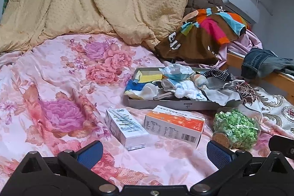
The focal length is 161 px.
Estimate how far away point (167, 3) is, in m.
0.828
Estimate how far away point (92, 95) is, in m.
0.460
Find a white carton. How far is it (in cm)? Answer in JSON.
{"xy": [125, 127], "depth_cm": 31.9}
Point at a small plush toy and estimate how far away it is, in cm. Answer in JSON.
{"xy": [199, 79], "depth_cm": 46.0}
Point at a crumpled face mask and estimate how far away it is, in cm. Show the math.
Location: (177, 72)
Edge pixels: (161, 72), (194, 72)
Span in pixels = 194 − 161 = 33 px
True span ≈ 10.3 cm
Depth = focal length × true span / span in pixels = 161 × 10.3 / 33 = 50.3 cm
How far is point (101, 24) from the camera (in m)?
0.738
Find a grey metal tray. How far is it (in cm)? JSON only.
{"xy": [185, 105], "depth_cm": 45.4}
